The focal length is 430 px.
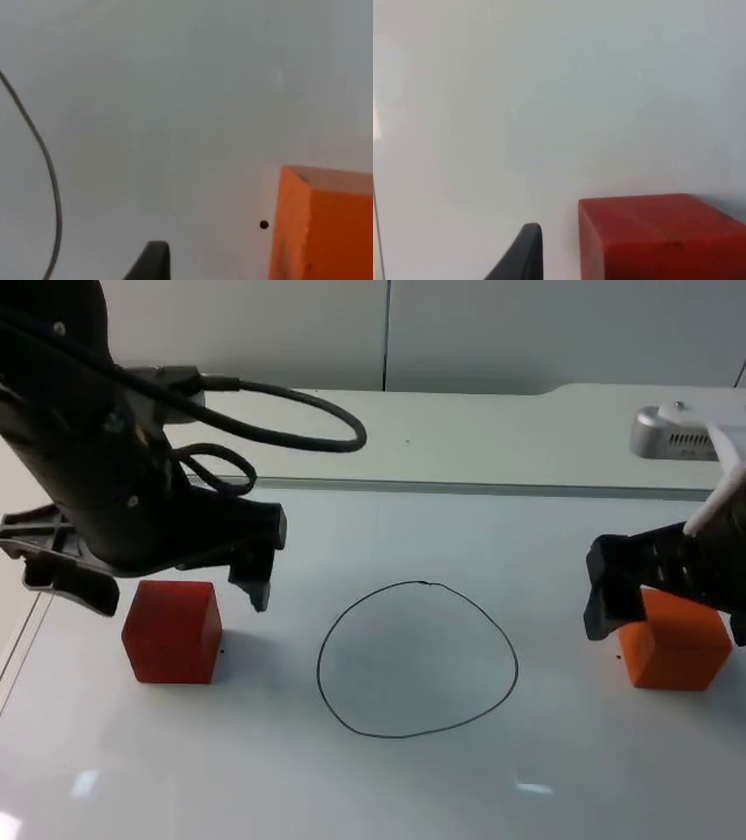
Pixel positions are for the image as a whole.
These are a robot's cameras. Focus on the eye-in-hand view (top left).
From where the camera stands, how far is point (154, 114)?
0.163 metres

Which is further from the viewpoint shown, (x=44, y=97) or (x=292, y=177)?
(x=44, y=97)

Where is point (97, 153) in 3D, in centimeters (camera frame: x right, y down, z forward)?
(-3.4, 0.5, 16.5)

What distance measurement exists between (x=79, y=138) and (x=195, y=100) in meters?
0.046

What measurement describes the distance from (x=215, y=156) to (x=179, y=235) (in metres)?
0.033

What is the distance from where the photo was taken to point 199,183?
0.161m

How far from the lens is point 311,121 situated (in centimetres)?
15.7

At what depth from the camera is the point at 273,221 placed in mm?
158

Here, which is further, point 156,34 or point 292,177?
point 156,34

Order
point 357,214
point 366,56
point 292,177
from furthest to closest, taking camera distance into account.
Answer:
point 366,56
point 292,177
point 357,214

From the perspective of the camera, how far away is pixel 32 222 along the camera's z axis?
6.62 inches

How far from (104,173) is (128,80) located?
0.036m

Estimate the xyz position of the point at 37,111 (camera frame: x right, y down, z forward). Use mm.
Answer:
(-56, -11, 167)

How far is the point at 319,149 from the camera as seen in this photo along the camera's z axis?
157mm

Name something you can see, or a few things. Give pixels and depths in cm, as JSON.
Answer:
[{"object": "orange cube", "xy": [349, 246], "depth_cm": 10.5}]

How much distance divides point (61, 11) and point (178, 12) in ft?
0.143

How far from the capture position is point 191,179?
16.2 centimetres

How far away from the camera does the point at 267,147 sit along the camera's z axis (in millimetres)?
159
